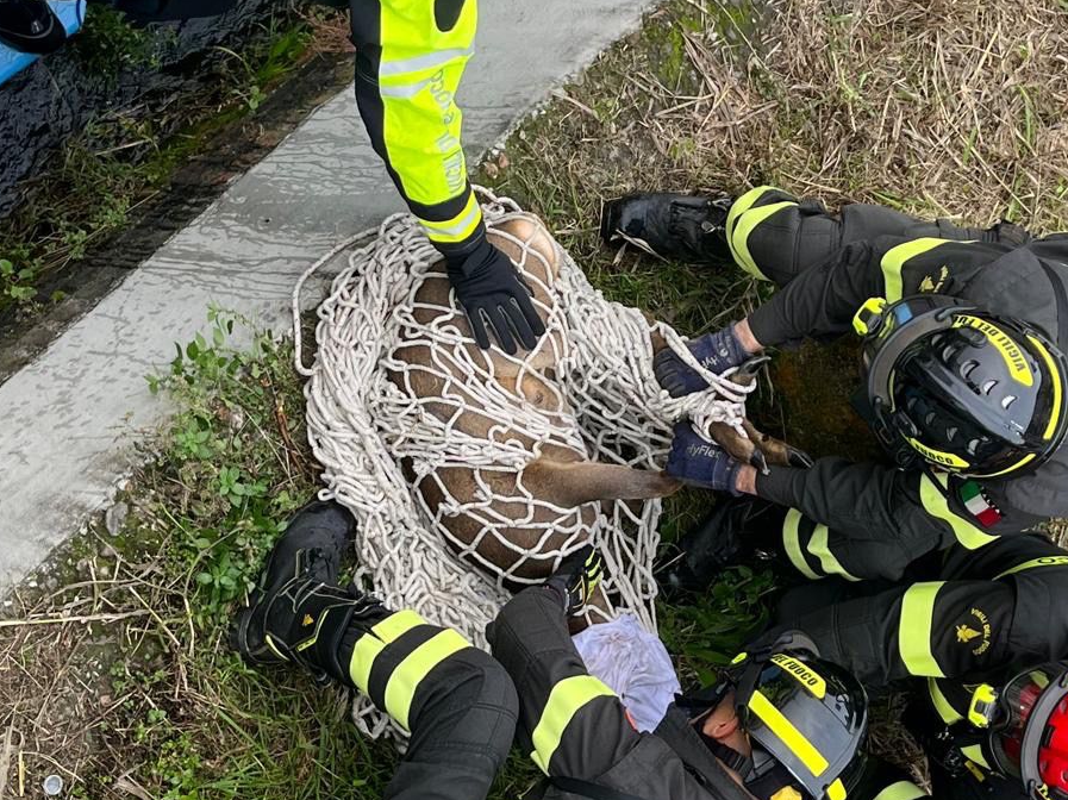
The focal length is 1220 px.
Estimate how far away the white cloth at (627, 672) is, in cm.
299.0
